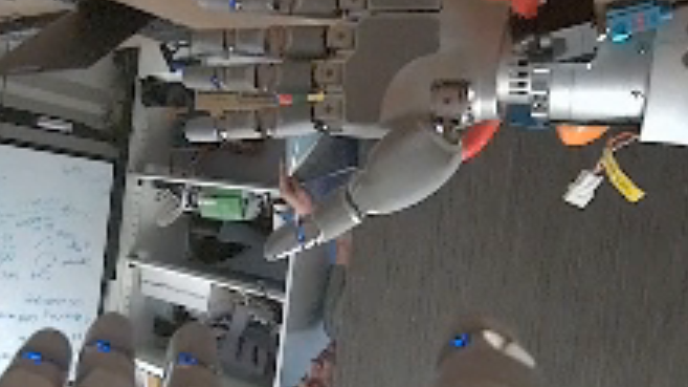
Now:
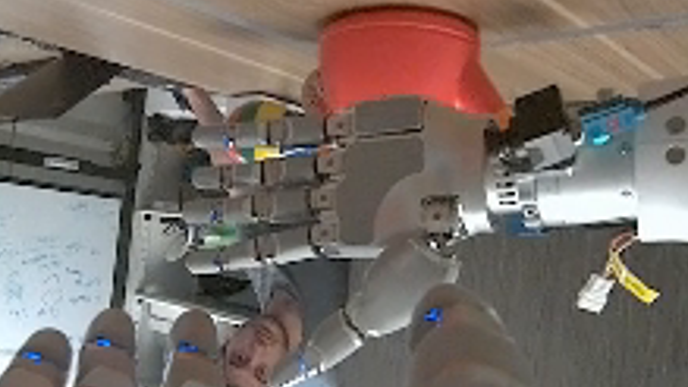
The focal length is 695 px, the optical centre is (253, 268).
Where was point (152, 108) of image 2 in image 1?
[145, 69]
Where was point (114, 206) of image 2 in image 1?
[106, 169]
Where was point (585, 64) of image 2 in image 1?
hidden
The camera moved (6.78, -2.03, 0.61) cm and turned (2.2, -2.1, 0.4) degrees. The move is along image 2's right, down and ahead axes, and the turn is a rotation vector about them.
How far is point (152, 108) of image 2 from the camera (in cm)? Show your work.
Same point in image 1: (145, 69)
Lens distortion: small, but non-square pixels can throw off triangulation
Depth ≈ 267.4 cm
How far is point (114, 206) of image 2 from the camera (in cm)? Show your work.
Same point in image 1: (106, 169)
Lens distortion: small, but non-square pixels can throw off triangulation
Depth ≈ 258.0 cm
